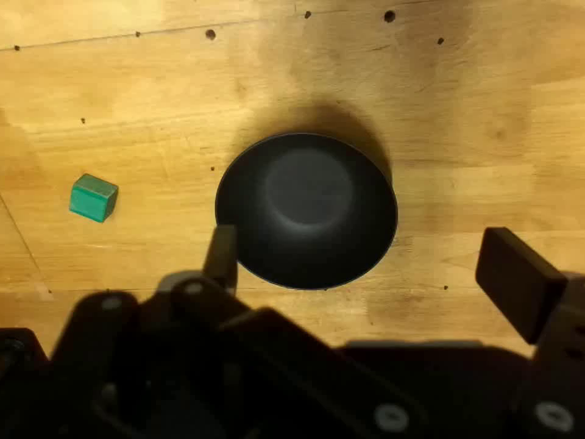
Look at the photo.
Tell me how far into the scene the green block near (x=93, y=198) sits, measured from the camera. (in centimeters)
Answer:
50 centimeters
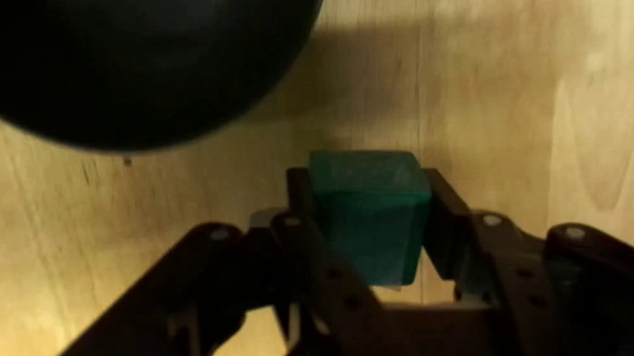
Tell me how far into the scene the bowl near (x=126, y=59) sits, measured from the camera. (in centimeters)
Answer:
26 centimeters
